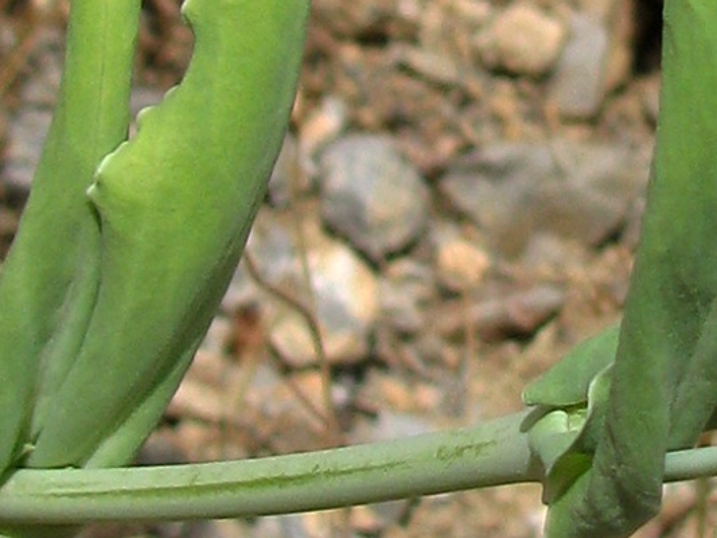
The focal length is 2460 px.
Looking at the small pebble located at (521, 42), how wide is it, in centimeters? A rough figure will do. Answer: ~1 centimeter.
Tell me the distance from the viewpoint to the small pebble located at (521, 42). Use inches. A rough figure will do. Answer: ~11 inches.
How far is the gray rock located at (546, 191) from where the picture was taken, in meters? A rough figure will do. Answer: ~0.27 meters.
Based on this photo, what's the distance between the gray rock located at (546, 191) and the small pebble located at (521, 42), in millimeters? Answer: ~22 millimeters.
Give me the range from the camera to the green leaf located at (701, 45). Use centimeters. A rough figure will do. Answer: ~16 centimeters.
